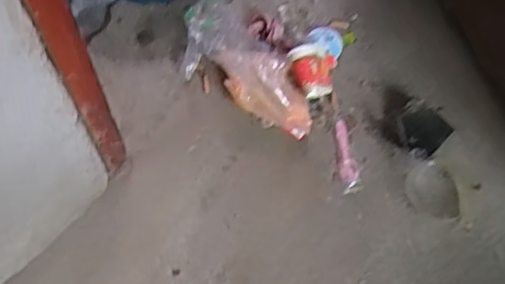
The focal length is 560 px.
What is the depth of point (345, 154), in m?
0.915
